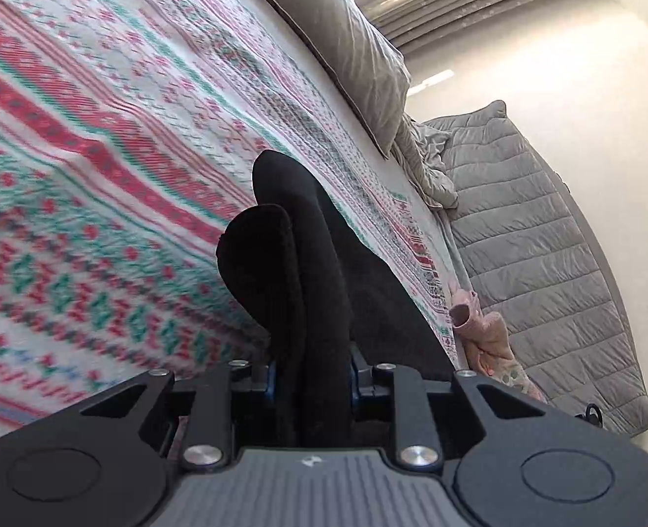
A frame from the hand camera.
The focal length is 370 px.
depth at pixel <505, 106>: 167 cm.
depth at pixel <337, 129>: 64 cm.
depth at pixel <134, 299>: 13 cm.
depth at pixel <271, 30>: 54 cm.
